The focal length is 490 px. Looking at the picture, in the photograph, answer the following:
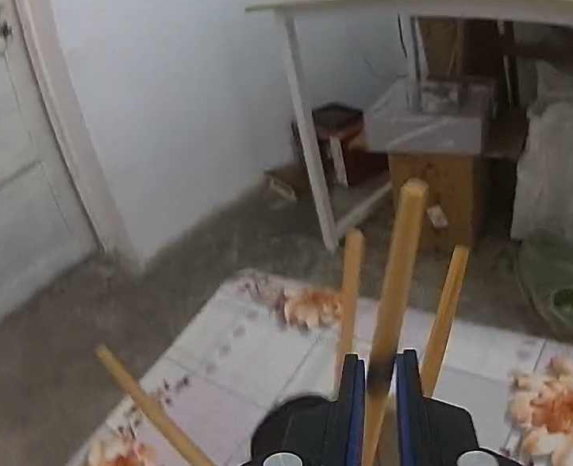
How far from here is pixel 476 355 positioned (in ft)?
1.262

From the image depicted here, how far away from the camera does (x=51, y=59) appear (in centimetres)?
130.1

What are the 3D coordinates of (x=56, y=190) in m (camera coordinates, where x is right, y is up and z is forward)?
(-0.814, 0.152, 1.576)

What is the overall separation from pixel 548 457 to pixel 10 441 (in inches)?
49.70

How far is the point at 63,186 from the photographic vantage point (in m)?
1.588

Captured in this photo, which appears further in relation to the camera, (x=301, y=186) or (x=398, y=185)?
(x=301, y=186)

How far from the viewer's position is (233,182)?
70.45 inches

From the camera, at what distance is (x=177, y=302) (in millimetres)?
1373

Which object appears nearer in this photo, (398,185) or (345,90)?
(398,185)

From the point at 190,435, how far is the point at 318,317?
0.170 meters

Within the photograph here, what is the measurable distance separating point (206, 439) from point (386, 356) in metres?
0.320

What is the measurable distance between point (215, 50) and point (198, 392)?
1.387 meters

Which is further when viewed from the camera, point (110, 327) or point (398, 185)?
point (110, 327)

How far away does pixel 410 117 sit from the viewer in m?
1.105

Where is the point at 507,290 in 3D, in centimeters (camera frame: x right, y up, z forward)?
(53.2, -14.0, 109.0)

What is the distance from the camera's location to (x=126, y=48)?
4.480 feet

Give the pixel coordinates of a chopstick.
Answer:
(397, 278)

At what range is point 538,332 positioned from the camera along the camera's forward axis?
0.958m
